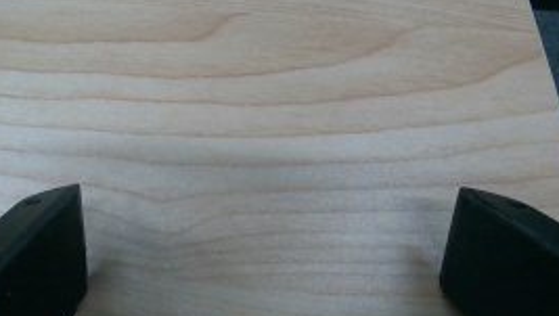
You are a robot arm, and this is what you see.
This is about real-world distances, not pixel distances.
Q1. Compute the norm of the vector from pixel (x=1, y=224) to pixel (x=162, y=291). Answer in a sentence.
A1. The distance from pixel (x=1, y=224) to pixel (x=162, y=291) is 4.0 centimeters.

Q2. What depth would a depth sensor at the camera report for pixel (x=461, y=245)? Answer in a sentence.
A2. Along the camera's viewing axis, pixel (x=461, y=245) is 8.9 centimeters out.

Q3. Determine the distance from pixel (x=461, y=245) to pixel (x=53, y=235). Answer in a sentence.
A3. Between pixel (x=461, y=245) and pixel (x=53, y=235), the distance is 7.3 centimeters.

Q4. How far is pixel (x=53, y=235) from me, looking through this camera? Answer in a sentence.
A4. The estimated depth of pixel (x=53, y=235) from the camera is 7.0 centimeters.

